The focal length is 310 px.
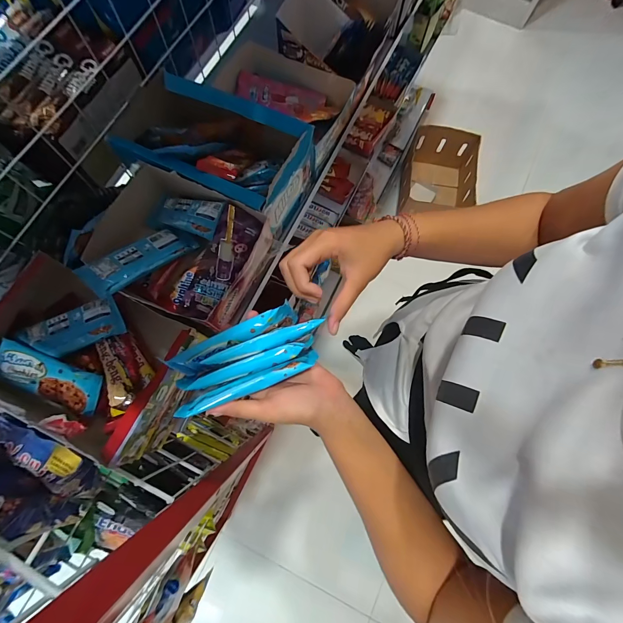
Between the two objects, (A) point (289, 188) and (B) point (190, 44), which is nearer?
(A) point (289, 188)

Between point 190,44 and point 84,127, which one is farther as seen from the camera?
point 190,44

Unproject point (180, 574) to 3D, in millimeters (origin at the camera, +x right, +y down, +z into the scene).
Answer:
(-134, 270, 320)

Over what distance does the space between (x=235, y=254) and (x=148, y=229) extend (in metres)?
0.139

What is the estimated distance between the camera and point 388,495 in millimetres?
277

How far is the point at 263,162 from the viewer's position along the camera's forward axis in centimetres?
44.1

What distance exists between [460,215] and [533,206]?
8.2 centimetres

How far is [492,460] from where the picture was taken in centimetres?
19.4

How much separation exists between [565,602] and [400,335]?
0.280 m

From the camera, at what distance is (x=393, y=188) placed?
144.8cm

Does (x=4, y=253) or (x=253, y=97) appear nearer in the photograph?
(x=4, y=253)

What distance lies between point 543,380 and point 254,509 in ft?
4.234

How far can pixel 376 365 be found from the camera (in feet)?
1.352

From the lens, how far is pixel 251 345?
0.919 ft

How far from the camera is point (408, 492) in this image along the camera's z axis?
0.290m

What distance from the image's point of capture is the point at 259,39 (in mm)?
613

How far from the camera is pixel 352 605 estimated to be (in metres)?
1.096

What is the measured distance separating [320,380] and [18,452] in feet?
1.441

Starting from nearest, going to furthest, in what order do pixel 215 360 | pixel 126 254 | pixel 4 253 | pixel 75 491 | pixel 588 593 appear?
pixel 588 593 → pixel 215 360 → pixel 126 254 → pixel 4 253 → pixel 75 491

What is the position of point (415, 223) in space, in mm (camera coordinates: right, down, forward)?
(108, -92, 325)

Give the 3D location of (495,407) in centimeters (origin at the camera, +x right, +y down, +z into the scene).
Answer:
(12.2, 6.4, 20.6)

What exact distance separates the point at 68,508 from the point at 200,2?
838 mm

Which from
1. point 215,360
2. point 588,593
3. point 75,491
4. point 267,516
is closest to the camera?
point 588,593
